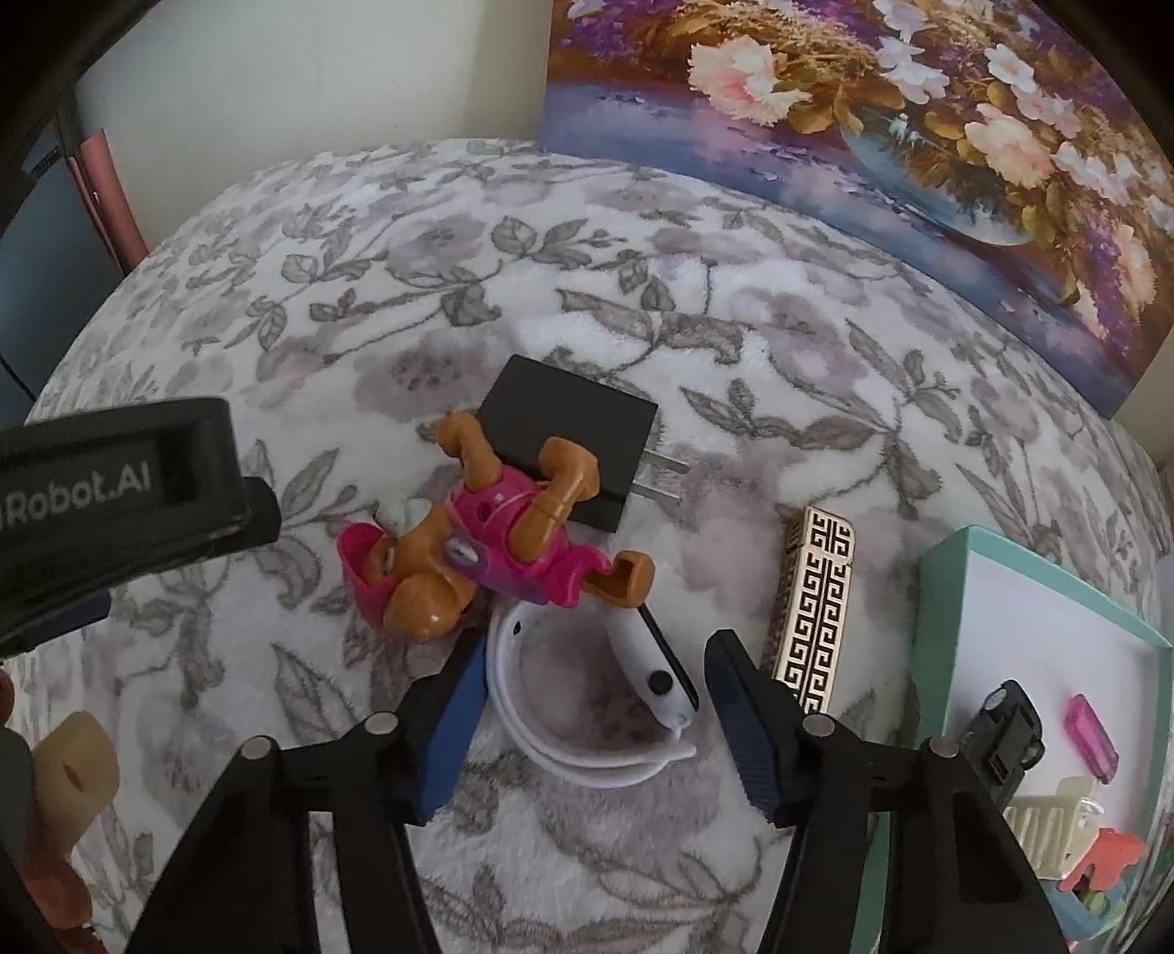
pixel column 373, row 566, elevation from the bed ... 3 centimetres
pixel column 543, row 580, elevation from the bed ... 4 centimetres
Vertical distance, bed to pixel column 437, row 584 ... 3 centimetres
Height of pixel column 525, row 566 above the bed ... 4 centimetres
